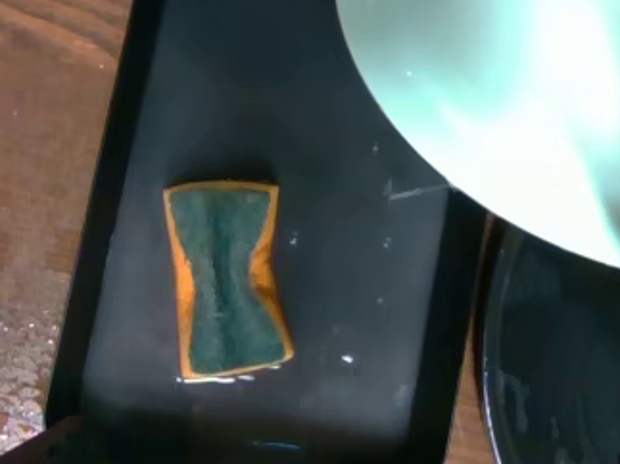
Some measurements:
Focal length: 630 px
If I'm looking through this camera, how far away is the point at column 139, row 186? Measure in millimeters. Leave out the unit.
321
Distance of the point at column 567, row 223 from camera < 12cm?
nope
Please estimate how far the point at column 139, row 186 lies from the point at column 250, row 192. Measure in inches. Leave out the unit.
2.4
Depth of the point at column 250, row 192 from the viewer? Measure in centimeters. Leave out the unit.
30.2
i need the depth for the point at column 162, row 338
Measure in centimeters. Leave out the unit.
32.1
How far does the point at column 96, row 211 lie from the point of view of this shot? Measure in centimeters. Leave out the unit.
29.5
